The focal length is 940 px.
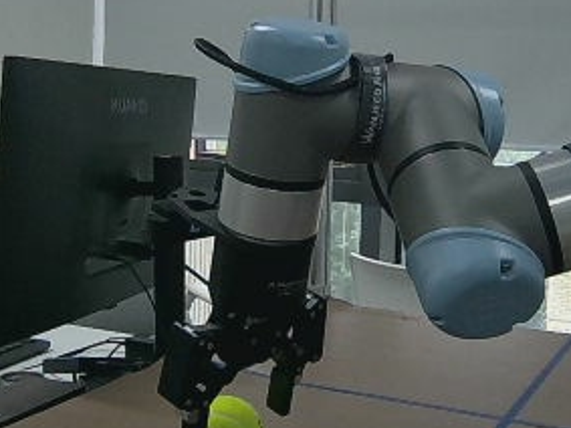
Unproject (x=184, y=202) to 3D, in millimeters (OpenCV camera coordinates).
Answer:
(-77, -9, 715)

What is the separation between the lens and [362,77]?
0.605m

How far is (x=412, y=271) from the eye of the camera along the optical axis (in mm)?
559

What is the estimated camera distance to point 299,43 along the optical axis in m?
0.586

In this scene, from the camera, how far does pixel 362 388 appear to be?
1.005 meters

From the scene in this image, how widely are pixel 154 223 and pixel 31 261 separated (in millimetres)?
365

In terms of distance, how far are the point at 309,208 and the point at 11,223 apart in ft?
1.544

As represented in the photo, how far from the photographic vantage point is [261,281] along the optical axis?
2.143ft

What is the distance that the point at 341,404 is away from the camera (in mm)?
951

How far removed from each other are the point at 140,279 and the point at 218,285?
0.654m

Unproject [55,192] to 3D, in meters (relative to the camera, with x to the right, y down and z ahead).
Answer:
(-0.263, -0.024, 1.071)

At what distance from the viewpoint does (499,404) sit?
966 millimetres

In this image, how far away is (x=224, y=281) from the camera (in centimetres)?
65.8

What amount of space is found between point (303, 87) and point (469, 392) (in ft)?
1.718

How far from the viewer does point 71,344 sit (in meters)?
1.471

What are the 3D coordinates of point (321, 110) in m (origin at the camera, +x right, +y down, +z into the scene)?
(0.023, -0.067, 0.598)
